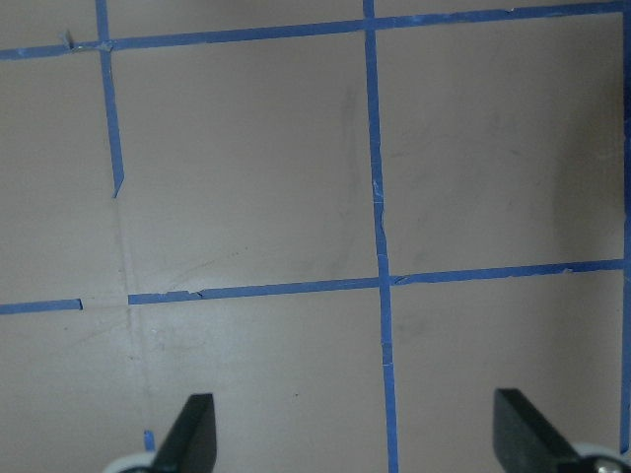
depth from camera for the surface at 506,19
Use cm. Round it.
41 centimeters.
Camera-to-surface at 475,440 range in cm? Round it.
46 centimeters.
distance camera the surface at 14,225
Use cm. Round it.
44 centimeters.
Camera-to-surface at 420,269 range in cm? Round it.
44 centimeters.
How far into the scene is the surface at 559,273, counting from the camera in cm? Round it.
44 centimeters.
Work out how far the surface at 506,19 is from the surface at 134,101. Use cm. Round it.
35 centimeters.
Could you tell me how far apart the surface at 475,440 and the surface at 14,225 really are in cm? Round it.
50 centimeters.
Give the 3D distance separating the surface at 559,273 and the surface at 254,412. Use cm. Round it.
33 centimeters.
